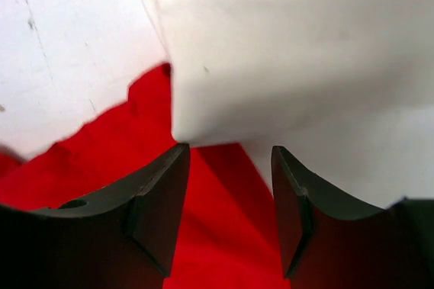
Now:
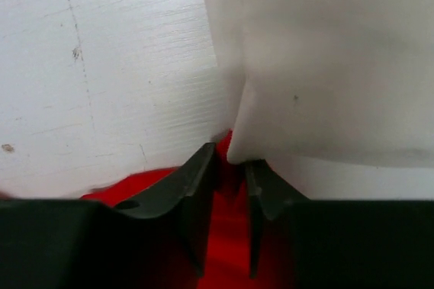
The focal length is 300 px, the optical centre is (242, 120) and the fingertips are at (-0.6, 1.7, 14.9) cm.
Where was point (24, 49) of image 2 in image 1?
out of view
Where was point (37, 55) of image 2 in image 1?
[6, 28]
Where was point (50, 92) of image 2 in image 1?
[20, 59]
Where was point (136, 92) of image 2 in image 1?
[79, 53]
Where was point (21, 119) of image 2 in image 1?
[5, 83]
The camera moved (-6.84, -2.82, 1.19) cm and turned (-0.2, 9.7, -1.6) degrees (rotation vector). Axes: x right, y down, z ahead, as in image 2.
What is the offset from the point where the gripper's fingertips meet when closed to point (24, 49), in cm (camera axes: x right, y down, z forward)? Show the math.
In image 1: out of view, so can't triangulate
Estimated depth ≈ 13.1 cm
Right of the camera ≈ -9.7 cm
Down from the camera ≈ -3.2 cm
From the fingertips = (right, down, depth) - fingertips = (-9.7, -3.2, 13.1) - (-0.6, 1.7, 14.9) = (-9.1, -4.9, -1.8) cm
Is that point where the fingertips would close? no
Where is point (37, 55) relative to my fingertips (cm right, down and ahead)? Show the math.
In image 1: (6, 28)
Lens distortion: small
With the camera's turn undone = (6, 28) rotated by (0.2, -9.7, 1.6) degrees = (-87, 3)
Parallax in x = -87 - 37 = -124 px
Pixels from centre = -87 - 242 = -329 px
Depth = (focal length × move right - pixels from centre × move ahead) / parallax = (300 × (-6.84) - (-329) × 1.19) / (-124) = (-2052 - (-391.51)) / (-124) = -1660.49 / (-124) = 13.4 cm
Right of the camera ≈ -9.3 cm
Down from the camera ≈ -3.0 cm
From the fingertips = (right, down, depth) - fingertips = (-9.3, -3.0, 13.4) - (-0.6, 1.7, 14.9) = (-8.7, -4.7, -1.5) cm
Is that point where the fingertips would close? no
